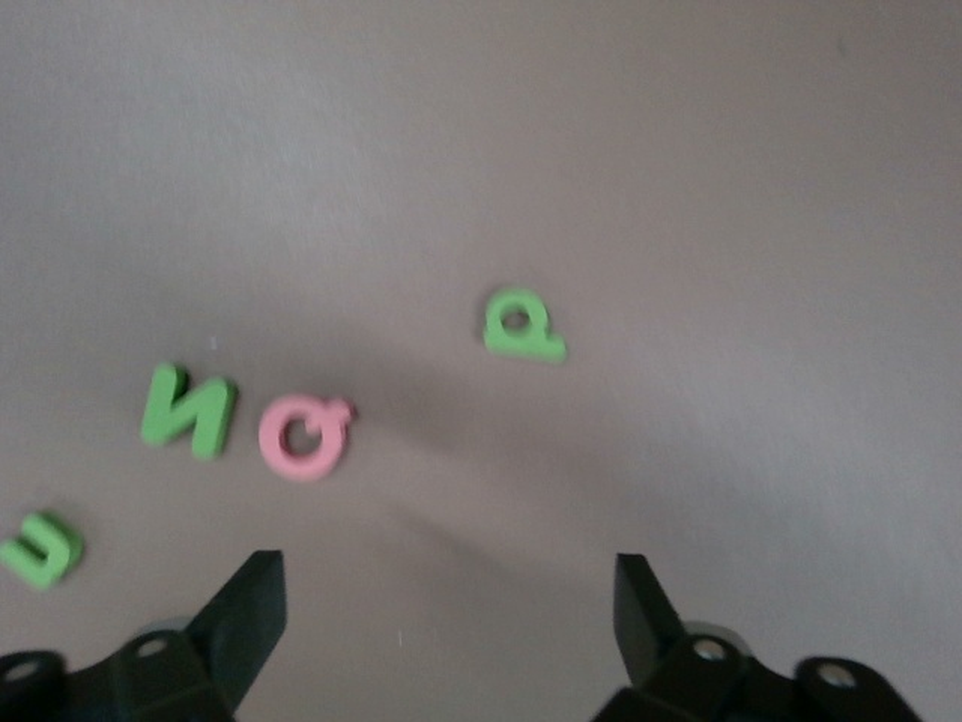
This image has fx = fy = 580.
Input: To slide the pink letter at (325, 417) toward the centre of the photo, which side of it should you push on, left or right?
Output: left
Input: Suppose the green P-shaped letter at (532, 339) gets towed away from the green foam letter at (205, 409). Which side of the green P-shaped letter at (532, 339) is at the front, right or left?
Output: right
Input: Mirror this picture across its vertical midline: is the pink letter at (325, 417) now right or left of centre?
Output: right
Input: To give the green P-shaped letter at (532, 339) more sideways clearance from the green foam letter at (205, 409), which way should the green P-shaped letter at (532, 339) be slid in the image, left or right?
Output: right
